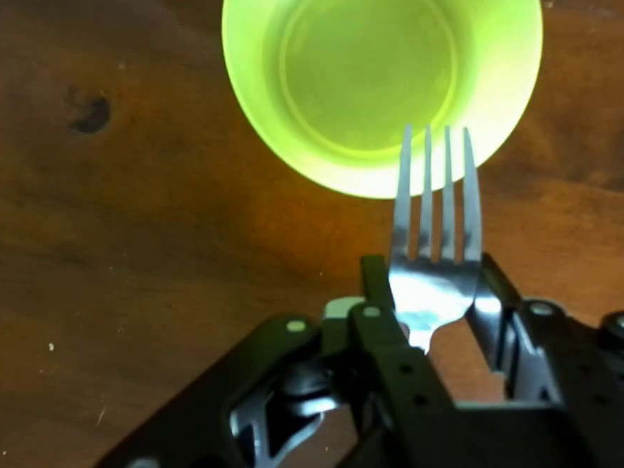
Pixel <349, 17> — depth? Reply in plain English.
The camera is separated from pixel <349, 17> by 23 centimetres.
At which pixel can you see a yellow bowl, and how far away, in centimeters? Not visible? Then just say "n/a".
<259, 79>, 21 centimetres
